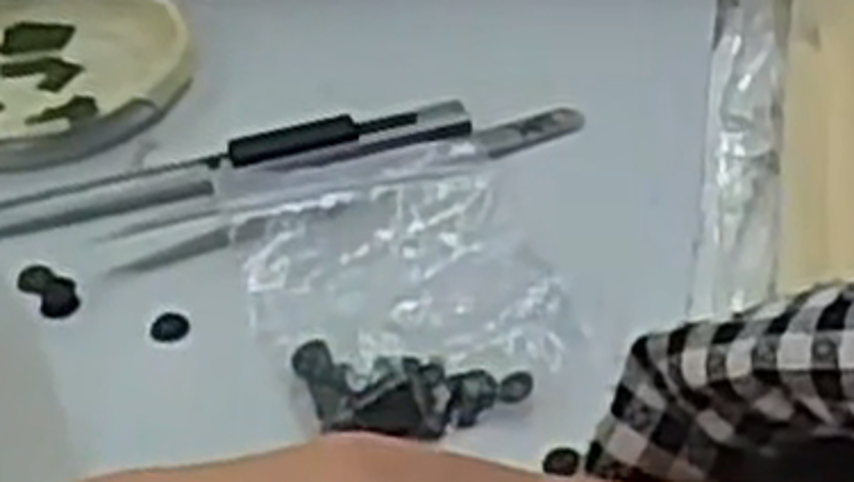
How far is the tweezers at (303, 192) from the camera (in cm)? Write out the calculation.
Opposite edges: (82, 259), (572, 109)
Real size across the view ~ 12.7 cm
Size in pixels = sqrt((572 - 82)**2 + (259 - 109)**2) = 512 px
Focal length ~ 1720 px
Distance from the camera = focal length * real size / size in pixels = 1720 * 12.7 / 512 = 42.7 cm
